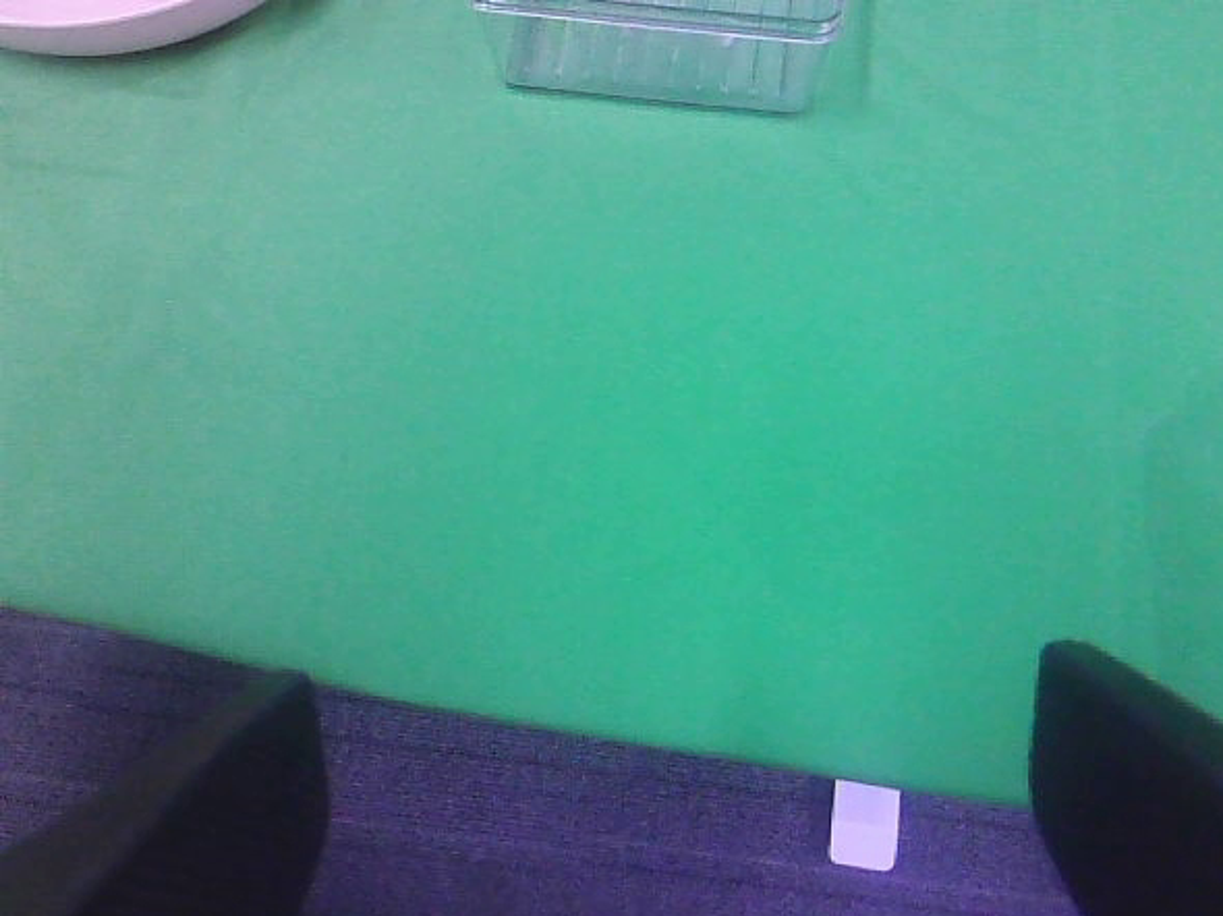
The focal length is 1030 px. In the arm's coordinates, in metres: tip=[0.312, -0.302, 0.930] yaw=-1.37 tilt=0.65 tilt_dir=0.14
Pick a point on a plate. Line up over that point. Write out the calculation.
Plate: at (127, 36)
Where the gripper would land: (616, 751)
Error right in the image ~ -0.184 m
Error up in the image ~ 0.259 m
Image right, in the arm's axes = (cos(yaw), sin(yaw)) = (cos(-1.37), sin(-1.37)) = (0.199, -0.980)
Image up, in the arm's axes = (-sin(yaw), cos(yaw)) = (0.980, 0.199)
Move = error right * image right + error up * image up = -0.184 * (0.199, -0.980) + 0.259 * (0.980, 0.199) = (0.217, 0.232) m
Target = tip + move = (0.312, -0.302) + (0.217, 0.232) = (0.529, -0.070) m
Distance to move = sqrt(0.217**2 + 0.232**2) = 0.318 m
Lined up before the move (within 0.02 m)? 0.318 >= 0.02, so no
